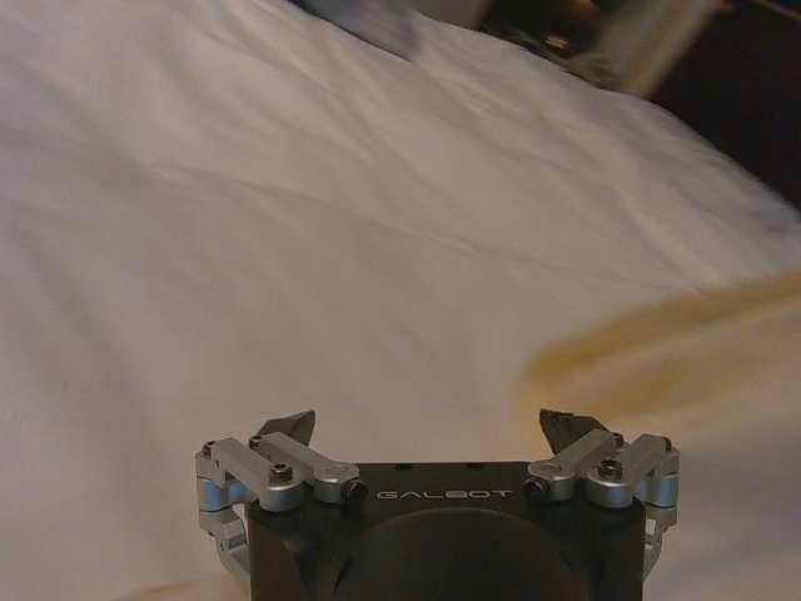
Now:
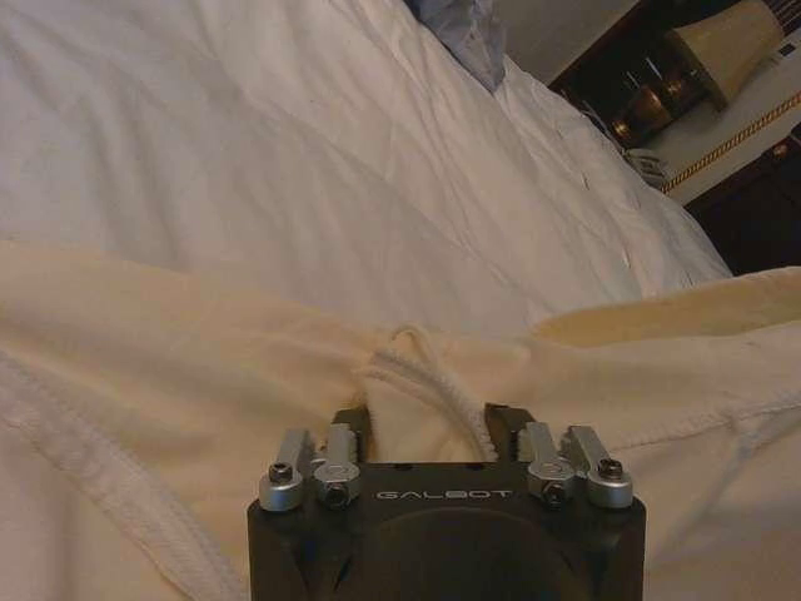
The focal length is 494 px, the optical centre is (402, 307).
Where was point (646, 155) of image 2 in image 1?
[591, 59]
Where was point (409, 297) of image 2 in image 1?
[373, 310]
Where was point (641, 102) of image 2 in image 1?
[570, 9]
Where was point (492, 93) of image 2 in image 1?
[409, 58]
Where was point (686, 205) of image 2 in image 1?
[645, 96]
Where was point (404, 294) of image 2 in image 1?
[367, 309]
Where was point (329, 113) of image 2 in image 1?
[238, 152]
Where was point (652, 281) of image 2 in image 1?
[631, 189]
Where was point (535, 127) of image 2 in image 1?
[466, 77]
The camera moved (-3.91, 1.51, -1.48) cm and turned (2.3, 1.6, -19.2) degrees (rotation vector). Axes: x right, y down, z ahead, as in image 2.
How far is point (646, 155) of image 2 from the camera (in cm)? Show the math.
In image 1: (591, 59)
Lens distortion: small
Without the rotation = (591, 59) rotated by (-2.3, -1.6, 19.2) degrees = (638, 157)
Disparity in x = 638 − 646 = -8 px, too small to triangulate
Depth ≈ 222.8 cm
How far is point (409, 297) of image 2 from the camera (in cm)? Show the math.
In image 1: (373, 310)
Lens distortion: small
Without the rotation = (373, 310) rotated by (-2.3, -1.6, 19.2) degrees = (357, 317)
Disparity in x = 357 − 409 = -52 px
Pixels from centre = 357 − 402 = -45 px
Depth = (focal length × move right − pixels from centre × move ahead) / disparity = (494 × (-3.91) − (-45) × (-1.48)) / (-52) = (-1931.54 − 66.6) / (-52) = -1998.14 / (-52) = 38.4 cm
